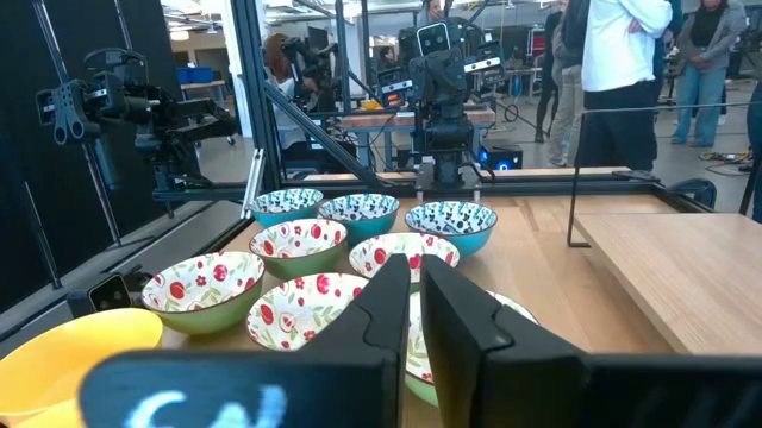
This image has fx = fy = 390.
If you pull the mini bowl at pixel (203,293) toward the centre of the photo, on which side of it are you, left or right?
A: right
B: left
A
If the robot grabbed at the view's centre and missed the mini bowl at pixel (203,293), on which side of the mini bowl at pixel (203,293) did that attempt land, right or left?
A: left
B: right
B
